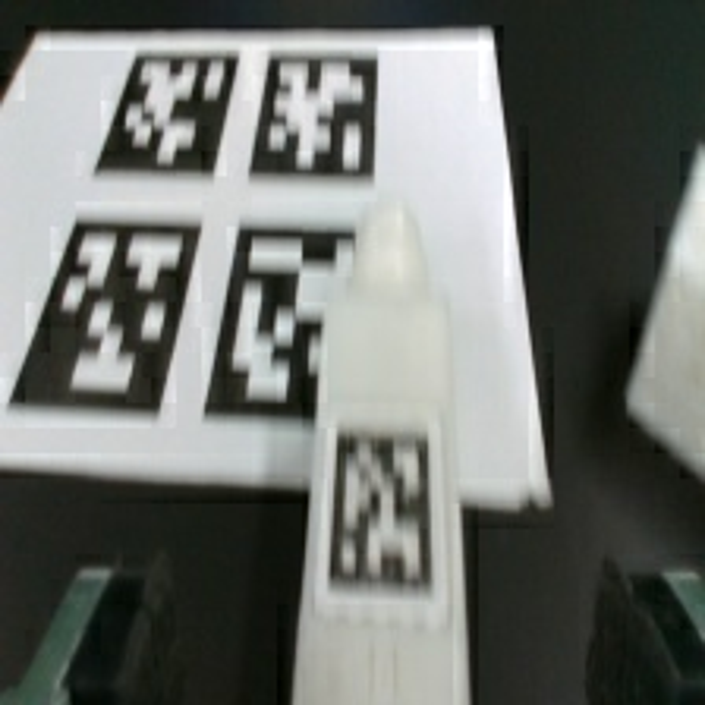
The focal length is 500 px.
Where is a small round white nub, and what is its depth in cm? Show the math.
Location: (391, 256)
Edge pixels: (357, 248), (420, 248)
Span in pixels = 420 - 357 = 63 px
Real span ≈ 1.8 cm
Distance = focal length · real span / span in pixels = 500 · 1.8 / 63 = 14.3 cm
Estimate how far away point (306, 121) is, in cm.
20.1
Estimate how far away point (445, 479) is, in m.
0.100
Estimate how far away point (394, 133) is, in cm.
19.6
